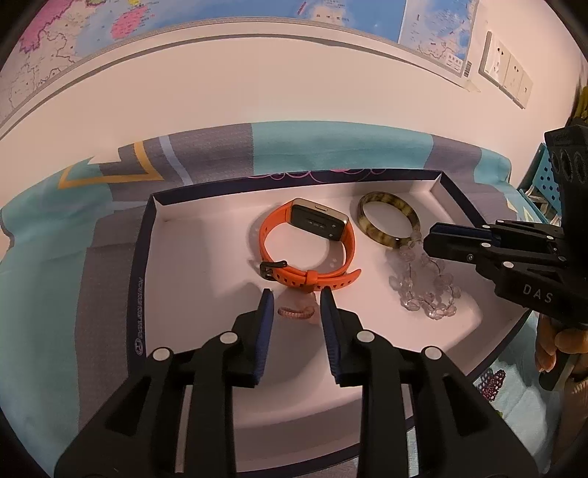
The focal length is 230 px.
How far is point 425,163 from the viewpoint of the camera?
289 millimetres

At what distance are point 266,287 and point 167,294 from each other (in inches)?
2.68

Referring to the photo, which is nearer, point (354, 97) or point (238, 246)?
point (238, 246)

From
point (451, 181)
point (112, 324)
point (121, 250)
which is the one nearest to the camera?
point (112, 324)

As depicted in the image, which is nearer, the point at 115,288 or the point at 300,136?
the point at 115,288

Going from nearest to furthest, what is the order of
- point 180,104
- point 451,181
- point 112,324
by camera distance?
point 112,324 < point 180,104 < point 451,181

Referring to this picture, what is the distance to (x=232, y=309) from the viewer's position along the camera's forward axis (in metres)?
0.131

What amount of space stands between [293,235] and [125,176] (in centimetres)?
18.9

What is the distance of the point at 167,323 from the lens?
0.385 feet

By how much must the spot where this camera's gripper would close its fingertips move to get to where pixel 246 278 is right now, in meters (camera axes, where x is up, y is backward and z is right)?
(0.007, -0.015, -0.033)

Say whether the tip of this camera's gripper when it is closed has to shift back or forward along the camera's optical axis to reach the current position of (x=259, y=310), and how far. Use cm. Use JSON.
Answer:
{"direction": "back", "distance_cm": 2.6}

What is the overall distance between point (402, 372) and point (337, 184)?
0.161 m

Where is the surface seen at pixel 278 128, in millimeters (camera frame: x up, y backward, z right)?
(111, -211, -17)

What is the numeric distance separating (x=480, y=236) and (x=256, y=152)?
0.699 ft

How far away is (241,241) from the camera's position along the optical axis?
16.3cm

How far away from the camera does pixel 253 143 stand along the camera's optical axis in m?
0.207

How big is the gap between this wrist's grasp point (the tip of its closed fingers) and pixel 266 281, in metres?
0.024

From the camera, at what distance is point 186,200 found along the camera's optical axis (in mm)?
162

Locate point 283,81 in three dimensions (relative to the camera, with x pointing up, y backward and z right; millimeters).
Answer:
(154, -185, -12)

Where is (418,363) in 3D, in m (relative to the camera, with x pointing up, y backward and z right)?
(-0.045, -0.063, 0.044)

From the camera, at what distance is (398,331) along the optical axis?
0.130m

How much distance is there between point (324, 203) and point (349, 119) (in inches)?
4.80

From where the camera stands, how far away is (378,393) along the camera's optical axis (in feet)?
0.165

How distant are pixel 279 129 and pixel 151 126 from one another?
13.5 centimetres

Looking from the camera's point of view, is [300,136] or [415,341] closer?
[415,341]

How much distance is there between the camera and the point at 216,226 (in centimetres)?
16.9

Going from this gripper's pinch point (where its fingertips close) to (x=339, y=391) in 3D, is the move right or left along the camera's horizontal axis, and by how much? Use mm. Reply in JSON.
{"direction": "right", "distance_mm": 25}
